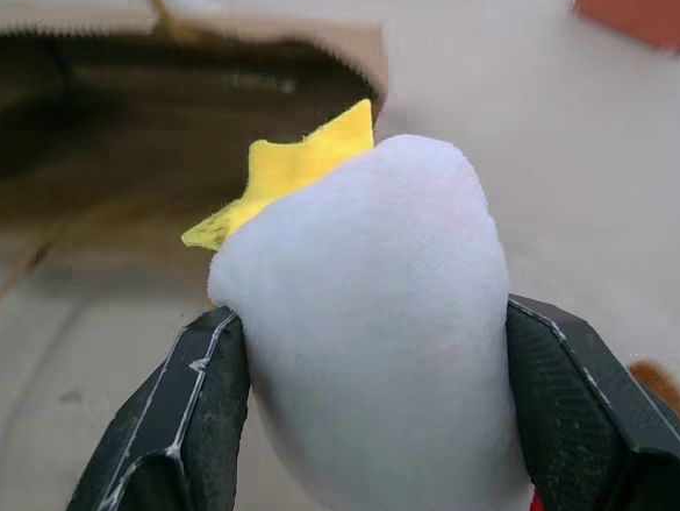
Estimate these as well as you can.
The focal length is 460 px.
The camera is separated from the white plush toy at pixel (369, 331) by 7 cm.
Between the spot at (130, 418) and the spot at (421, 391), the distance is 4 cm.
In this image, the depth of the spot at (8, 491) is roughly 15 cm.
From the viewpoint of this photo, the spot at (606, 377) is 6 cm away.
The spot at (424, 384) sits 7 cm from the camera.
